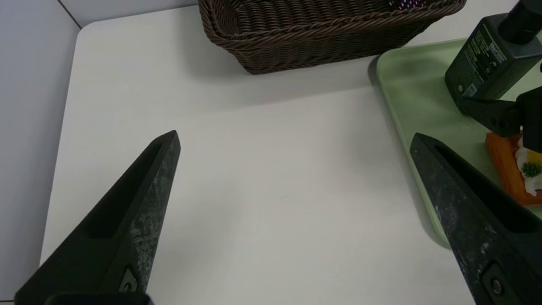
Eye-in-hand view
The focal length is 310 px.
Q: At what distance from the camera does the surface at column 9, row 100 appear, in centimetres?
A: The surface at column 9, row 100 sits about 36.3 centimetres away.
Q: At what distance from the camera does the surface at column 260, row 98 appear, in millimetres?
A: It's roughly 415 millimetres from the lens.
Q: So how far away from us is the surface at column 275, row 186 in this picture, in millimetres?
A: Depth: 360 millimetres.
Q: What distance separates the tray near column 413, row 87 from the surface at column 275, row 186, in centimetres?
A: Best guess: 22.2 centimetres.
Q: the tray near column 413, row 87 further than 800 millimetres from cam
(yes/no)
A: No.
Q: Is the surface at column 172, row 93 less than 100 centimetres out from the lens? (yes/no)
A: Yes.
